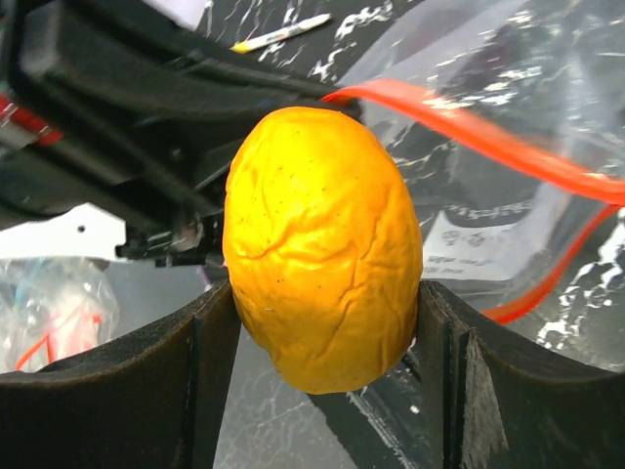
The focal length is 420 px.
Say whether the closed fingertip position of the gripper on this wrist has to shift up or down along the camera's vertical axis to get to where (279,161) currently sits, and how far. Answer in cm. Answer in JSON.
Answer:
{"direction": "up", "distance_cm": 3.8}

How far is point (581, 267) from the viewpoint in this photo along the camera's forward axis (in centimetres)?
29.0

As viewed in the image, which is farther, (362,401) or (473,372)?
(362,401)

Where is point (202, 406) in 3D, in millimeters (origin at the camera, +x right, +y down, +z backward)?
(-27, 43, -107)

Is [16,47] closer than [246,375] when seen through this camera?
Yes

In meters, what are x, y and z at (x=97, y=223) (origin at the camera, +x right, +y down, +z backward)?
(-0.194, -0.010, -0.403)

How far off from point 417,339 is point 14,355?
0.939 meters

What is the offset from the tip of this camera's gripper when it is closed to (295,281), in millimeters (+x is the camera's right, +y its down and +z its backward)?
(-10, -6, 39)

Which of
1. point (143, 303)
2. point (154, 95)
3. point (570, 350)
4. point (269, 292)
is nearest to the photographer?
point (269, 292)

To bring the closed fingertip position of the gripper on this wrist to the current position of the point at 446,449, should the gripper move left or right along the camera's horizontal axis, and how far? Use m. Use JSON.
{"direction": "right", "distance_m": 0.027}

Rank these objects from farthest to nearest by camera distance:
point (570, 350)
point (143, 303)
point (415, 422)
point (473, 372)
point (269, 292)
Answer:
point (143, 303) → point (415, 422) → point (570, 350) → point (269, 292) → point (473, 372)

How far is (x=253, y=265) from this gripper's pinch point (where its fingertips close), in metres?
0.042

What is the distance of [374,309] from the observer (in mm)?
114

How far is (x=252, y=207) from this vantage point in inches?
4.48

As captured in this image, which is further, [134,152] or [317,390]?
[134,152]

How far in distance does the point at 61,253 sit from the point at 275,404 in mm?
272

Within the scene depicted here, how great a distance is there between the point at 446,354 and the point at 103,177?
0.128 metres

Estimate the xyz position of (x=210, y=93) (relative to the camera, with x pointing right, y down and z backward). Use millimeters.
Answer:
(-36, -50, -155)

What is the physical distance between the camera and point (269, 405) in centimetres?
50.1

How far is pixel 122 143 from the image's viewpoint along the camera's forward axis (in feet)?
0.481

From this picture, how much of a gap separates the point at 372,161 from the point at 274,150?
0.026 metres

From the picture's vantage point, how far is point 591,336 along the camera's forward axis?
28.5cm

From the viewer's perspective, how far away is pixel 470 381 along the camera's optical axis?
0.084 meters

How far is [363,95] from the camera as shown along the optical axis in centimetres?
16.6

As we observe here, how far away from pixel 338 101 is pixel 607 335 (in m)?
0.255

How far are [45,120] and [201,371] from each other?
0.083 metres

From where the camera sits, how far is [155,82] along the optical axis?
142 mm
